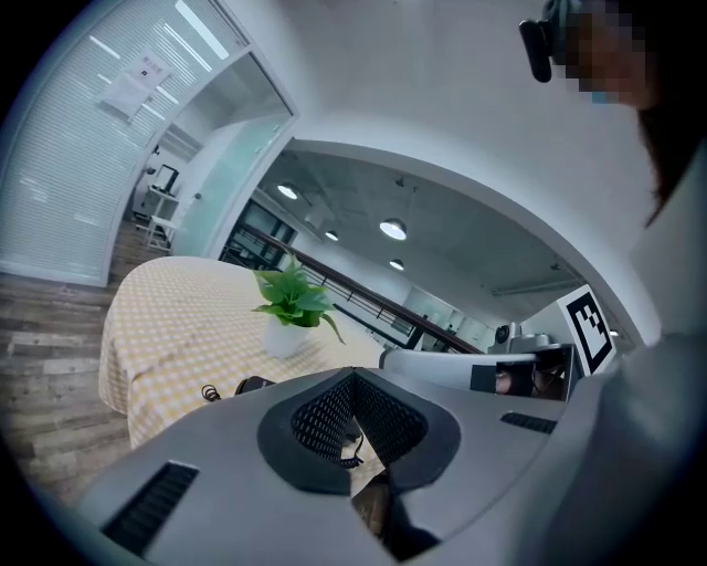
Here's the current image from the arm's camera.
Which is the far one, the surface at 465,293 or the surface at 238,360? surface at 465,293
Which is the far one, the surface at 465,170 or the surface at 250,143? surface at 250,143
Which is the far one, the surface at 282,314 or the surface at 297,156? surface at 297,156
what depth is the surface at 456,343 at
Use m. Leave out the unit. 0.999
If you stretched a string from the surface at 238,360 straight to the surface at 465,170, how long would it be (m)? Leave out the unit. 1.713
